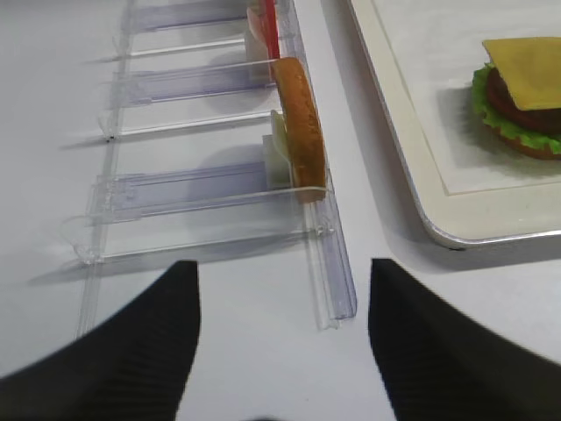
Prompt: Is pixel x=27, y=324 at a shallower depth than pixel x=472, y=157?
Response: Yes

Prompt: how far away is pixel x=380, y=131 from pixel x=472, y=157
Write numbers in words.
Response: Three inches

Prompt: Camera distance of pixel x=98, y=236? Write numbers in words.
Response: Thirteen inches

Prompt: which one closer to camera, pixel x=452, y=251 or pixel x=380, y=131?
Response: Pixel x=452, y=251

